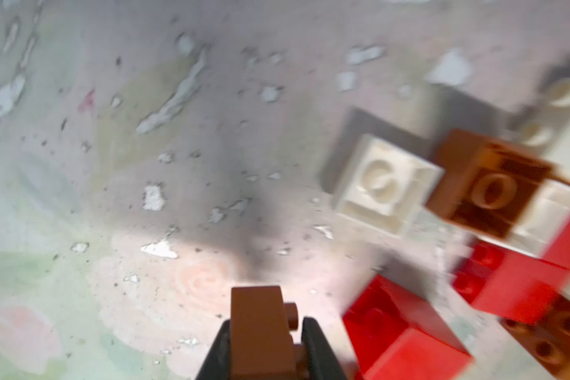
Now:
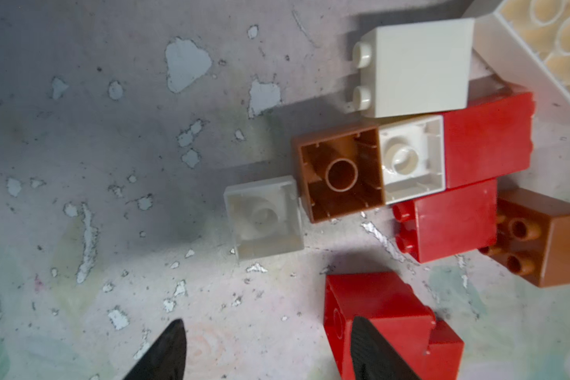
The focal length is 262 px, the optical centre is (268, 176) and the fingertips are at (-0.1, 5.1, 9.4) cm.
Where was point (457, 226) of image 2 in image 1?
[518, 294]
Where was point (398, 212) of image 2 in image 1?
[482, 254]
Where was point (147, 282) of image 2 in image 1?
[212, 178]
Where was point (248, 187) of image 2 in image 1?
[395, 150]
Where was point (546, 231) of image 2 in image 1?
out of view
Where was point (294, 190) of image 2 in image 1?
[431, 178]
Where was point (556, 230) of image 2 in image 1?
out of view
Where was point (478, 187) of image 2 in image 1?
[556, 270]
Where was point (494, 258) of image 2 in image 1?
[513, 335]
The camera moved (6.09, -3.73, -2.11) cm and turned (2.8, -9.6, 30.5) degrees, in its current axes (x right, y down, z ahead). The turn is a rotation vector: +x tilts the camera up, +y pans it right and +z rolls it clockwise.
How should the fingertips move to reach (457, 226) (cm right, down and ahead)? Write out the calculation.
Same point in image 1: (518, 294)
Lens distortion: small
Without the rotation = (518, 294) rotated by (-2.8, 9.6, -30.5) degrees = (661, 145)
Disparity in x = 661 − 457 = 204 px
Pixels from centre = 661 − 268 = 393 px
Depth = (focal length × move right − pixels from centre × move ahead) / disparity = (262 × 6.09 − 393 × (-2.11)) / 204 = (1595.58 − (-829.23)) / 204 = 2424.81 / 204 = 11.9 cm
Right of the camera ≈ 8.6 cm
Down from the camera ≈ 2.1 cm
From the fingertips = (right, down, depth) − fingertips = (8.6, 2.1, 11.9) − (-0.1, 5.1, 9.4) = (8.7, -3.0, 2.5) cm
Between the fingers? no
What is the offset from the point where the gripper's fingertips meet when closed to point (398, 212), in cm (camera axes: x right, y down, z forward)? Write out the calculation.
Same point in image 1: (482, 254)
Lens distortion: small
Without the rotation = (482, 254) rotated by (-2.8, 9.6, -30.5) degrees = (585, 127)
Disparity in x = 585 − 398 = 187 px
Pixels from centre = 585 − 268 = 317 px
Depth = (focal length × move right − pixels from centre × move ahead) / disparity = (262 × 6.09 − 317 × (-2.11)) / 187 = (1595.58 − (-668.87)) / 187 = 2264.45 / 187 = 12.1 cm
Right of the camera = (x − centre x) × depth / focal length = (398 − 268) × 12.1 / 262 = 6.0 cm
Down from the camera = (y − centre y) × depth / focal length = (212 − 176) × 12.1 / 262 = 1.7 cm
From the fingertips = (right, down, depth) − fingertips = (6.0, 1.7, 12.1) − (-0.1, 5.1, 9.4) = (6.1, -3.4, 2.7) cm
Between the fingers? no
